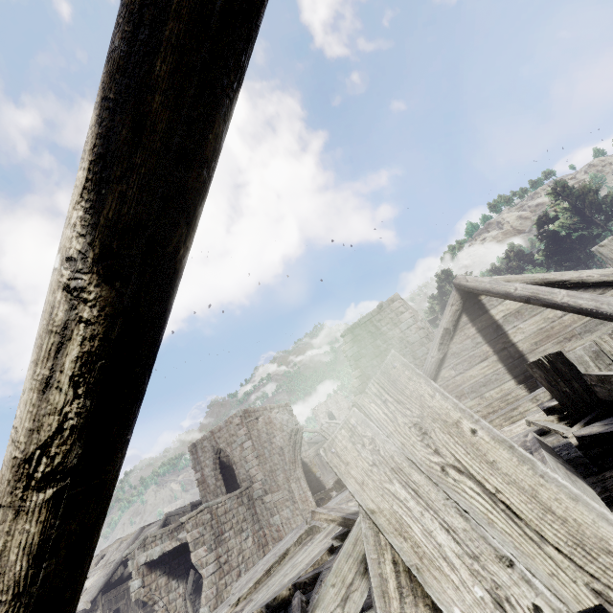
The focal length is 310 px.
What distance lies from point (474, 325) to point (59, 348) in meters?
9.51

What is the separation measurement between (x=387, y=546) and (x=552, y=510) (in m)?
0.53

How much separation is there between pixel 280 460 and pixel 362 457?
67.2ft

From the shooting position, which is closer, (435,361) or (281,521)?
(435,361)

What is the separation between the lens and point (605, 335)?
2.48m

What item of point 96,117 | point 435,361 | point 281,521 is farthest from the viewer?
point 281,521

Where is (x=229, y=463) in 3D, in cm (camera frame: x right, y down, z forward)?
(-623, 1265, 2475)

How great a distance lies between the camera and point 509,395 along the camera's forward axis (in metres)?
7.95

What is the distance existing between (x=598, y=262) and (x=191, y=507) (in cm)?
5269

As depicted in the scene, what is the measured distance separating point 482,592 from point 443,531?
0.15 m

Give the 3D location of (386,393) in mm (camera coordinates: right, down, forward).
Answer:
(310, 336, 1188)

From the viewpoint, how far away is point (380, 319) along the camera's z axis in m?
17.8

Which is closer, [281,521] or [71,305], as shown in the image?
[71,305]

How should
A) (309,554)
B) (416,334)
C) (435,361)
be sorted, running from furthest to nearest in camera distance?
(416,334) → (435,361) → (309,554)

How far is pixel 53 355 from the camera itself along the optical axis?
1.12 metres

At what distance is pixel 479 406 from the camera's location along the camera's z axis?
8398 mm

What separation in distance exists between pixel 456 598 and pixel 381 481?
34 centimetres

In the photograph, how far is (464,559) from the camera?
2.92 ft

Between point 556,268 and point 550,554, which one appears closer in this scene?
point 550,554

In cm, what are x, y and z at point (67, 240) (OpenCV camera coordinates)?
(-85, -23, 109)

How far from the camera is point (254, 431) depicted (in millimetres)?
20594

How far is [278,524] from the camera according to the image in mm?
18125

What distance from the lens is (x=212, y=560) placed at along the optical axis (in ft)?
49.9
